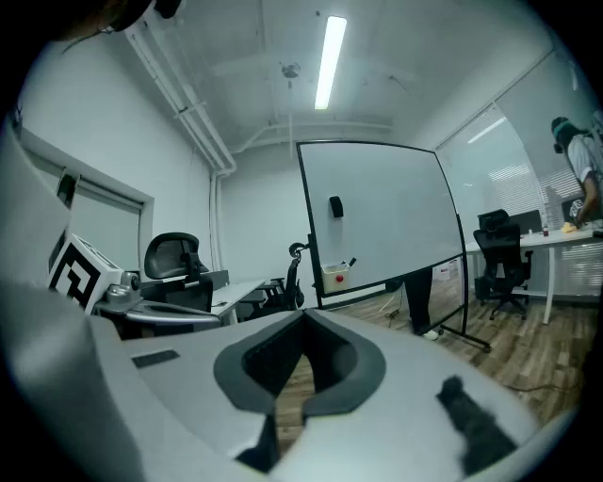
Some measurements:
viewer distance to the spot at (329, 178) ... 754 mm
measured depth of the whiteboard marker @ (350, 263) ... 600 mm
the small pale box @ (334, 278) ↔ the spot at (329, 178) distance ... 536 mm
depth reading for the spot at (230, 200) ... 2432 mm
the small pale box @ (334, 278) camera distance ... 594 mm
